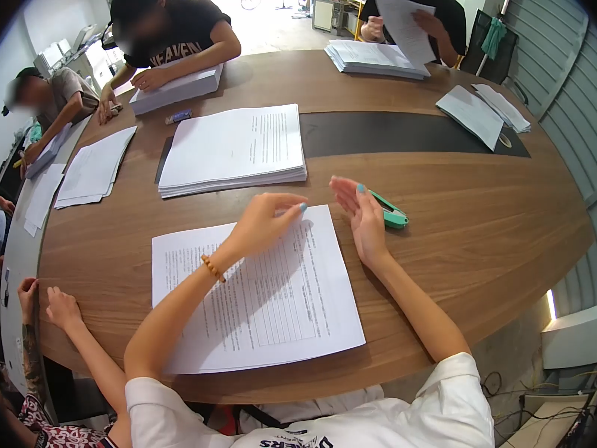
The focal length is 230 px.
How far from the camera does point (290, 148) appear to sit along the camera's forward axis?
17.31 inches

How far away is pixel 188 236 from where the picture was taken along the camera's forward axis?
1.097 ft

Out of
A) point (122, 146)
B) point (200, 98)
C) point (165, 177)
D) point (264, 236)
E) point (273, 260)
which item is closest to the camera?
point (264, 236)

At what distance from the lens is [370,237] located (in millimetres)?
306

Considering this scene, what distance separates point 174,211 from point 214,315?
232 mm

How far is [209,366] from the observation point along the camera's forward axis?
25.0 cm

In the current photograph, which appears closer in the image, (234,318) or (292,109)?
(234,318)

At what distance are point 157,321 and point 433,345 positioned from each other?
0.377m

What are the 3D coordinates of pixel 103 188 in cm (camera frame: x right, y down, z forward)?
(-49.4, -9.2, 42.3)

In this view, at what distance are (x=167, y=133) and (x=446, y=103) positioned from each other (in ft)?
2.706

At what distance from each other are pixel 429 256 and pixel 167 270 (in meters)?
0.440

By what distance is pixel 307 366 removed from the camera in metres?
0.293

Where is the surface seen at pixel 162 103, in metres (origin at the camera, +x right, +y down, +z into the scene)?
(-0.411, -0.364, 0.539)

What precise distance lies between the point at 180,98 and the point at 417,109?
69.0 centimetres

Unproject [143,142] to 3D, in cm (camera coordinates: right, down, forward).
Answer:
(-42.2, -22.0, 49.3)

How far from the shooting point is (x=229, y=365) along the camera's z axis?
10.02 inches

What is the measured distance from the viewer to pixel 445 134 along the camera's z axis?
50.1cm

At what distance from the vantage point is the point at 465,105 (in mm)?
560

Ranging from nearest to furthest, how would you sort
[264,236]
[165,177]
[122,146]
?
[264,236] < [165,177] < [122,146]

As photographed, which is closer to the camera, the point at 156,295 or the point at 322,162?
the point at 156,295

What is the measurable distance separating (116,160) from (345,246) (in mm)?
604

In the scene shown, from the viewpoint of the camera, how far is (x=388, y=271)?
1.009 feet
